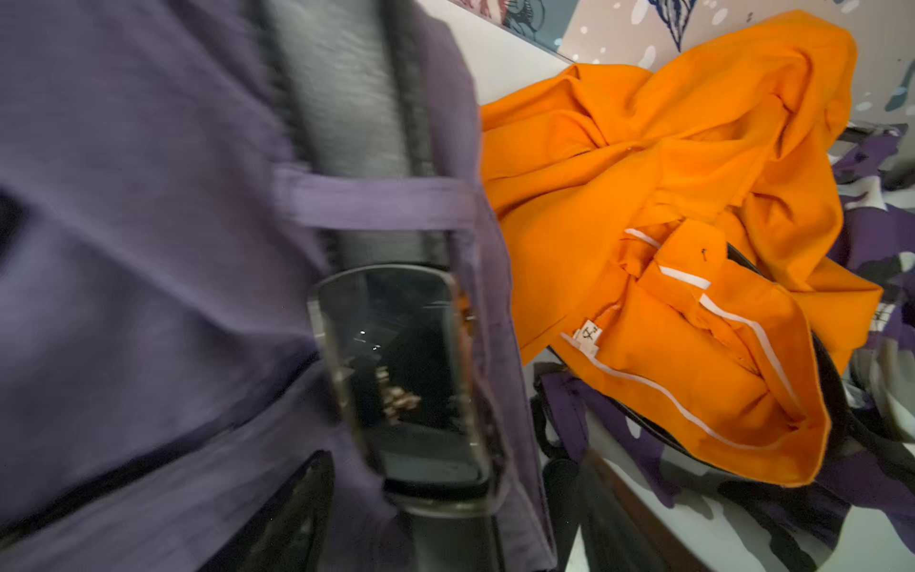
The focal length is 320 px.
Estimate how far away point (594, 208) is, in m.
0.260
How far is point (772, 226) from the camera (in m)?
0.306
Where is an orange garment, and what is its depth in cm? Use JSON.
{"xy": [640, 169], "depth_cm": 27.0}
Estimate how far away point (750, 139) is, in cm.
28.6
